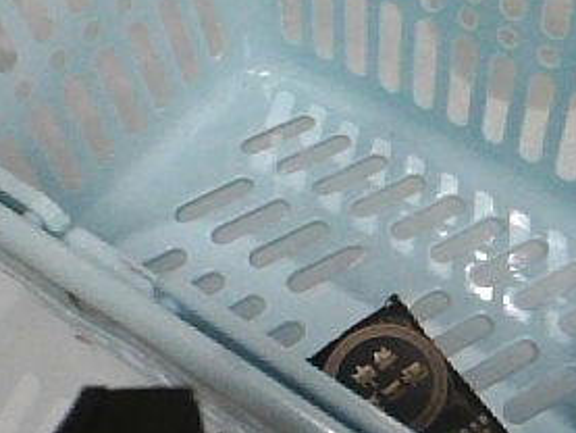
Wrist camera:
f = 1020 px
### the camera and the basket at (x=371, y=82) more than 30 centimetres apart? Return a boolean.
True

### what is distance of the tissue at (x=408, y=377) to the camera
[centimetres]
Approx. 39.0 centimetres

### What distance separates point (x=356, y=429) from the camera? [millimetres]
Approx. 223 millimetres

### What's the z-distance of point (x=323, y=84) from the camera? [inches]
Approx. 19.9 inches

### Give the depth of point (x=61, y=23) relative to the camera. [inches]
Approx. 16.1 inches

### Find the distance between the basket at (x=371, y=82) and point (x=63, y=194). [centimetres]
Approx. 14.9 centimetres

